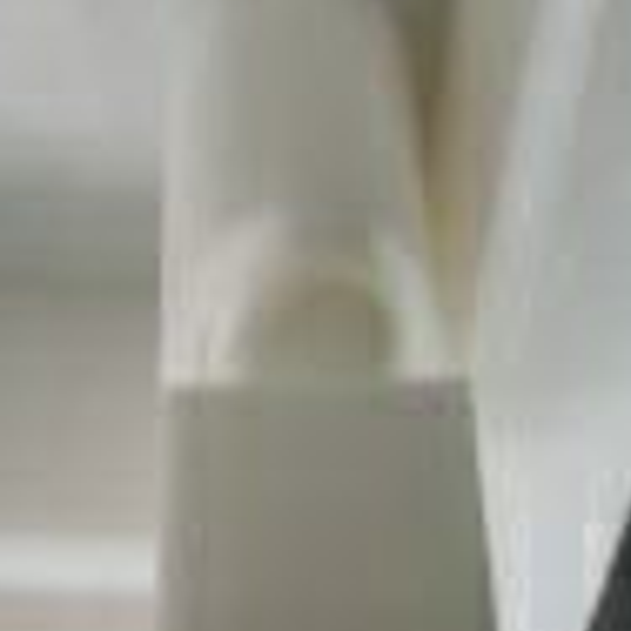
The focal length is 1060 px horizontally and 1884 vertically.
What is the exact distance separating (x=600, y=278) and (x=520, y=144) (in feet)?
0.053

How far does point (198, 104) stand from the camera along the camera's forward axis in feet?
0.420

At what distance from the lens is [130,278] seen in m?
0.152

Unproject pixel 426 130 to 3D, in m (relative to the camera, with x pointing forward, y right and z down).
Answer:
(0.143, 0.015, -0.014)

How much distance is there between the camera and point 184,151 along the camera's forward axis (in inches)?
5.03

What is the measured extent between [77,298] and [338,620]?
80 millimetres

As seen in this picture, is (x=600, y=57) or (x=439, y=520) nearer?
(x=439, y=520)

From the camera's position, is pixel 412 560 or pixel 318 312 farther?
pixel 318 312

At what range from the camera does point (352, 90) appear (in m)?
0.128

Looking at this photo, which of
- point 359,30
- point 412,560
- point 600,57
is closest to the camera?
point 412,560

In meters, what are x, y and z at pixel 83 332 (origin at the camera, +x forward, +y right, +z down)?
(0.148, -0.033, 0.001)

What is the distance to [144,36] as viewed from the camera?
0.135 metres

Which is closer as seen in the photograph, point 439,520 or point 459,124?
point 439,520

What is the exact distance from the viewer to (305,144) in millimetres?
123

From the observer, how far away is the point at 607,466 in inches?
5.39

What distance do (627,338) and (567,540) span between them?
0.075ft

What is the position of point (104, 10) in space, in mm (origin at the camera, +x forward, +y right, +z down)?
(133, -27, -22)

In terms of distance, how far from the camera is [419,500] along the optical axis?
0.276 feet

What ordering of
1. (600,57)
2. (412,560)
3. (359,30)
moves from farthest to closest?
(359,30)
(600,57)
(412,560)

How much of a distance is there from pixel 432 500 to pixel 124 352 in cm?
7.3

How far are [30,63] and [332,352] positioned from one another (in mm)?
52

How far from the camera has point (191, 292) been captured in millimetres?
119
